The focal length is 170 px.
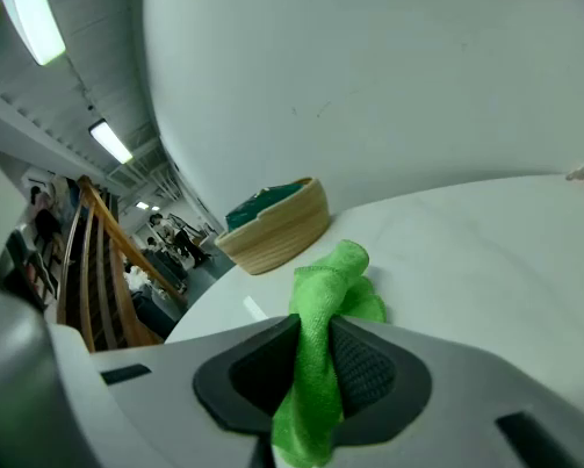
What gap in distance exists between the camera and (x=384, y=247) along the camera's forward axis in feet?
0.61

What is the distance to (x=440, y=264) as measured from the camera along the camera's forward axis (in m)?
0.12

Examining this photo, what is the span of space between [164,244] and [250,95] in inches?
167.79

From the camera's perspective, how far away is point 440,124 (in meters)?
0.16

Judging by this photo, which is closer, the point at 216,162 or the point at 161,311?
the point at 216,162

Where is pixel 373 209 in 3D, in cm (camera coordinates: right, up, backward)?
(13.2, 4.0, -26.3)

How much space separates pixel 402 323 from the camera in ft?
0.37

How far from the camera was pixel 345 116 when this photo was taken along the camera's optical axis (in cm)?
26.5

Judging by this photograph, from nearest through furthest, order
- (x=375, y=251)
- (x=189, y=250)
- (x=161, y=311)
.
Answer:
(x=375, y=251)
(x=161, y=311)
(x=189, y=250)

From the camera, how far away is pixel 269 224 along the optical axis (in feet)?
0.87

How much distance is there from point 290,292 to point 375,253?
117mm

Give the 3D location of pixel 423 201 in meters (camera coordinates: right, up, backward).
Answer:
(0.183, 0.046, -0.202)

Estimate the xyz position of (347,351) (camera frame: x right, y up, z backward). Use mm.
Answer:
(27, -61, -77)

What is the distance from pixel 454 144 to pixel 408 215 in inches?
4.97

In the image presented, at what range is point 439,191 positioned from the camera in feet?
0.64

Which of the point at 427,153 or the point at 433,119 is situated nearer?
the point at 433,119

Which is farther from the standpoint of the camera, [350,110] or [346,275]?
[350,110]

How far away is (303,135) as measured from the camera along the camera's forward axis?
0.37 m

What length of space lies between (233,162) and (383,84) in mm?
719

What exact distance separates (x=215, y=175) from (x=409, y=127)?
123.4 centimetres

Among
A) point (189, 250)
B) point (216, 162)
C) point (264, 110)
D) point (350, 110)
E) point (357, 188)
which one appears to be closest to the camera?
point (350, 110)

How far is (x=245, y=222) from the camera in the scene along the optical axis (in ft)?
1.00

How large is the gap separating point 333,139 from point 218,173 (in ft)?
3.18
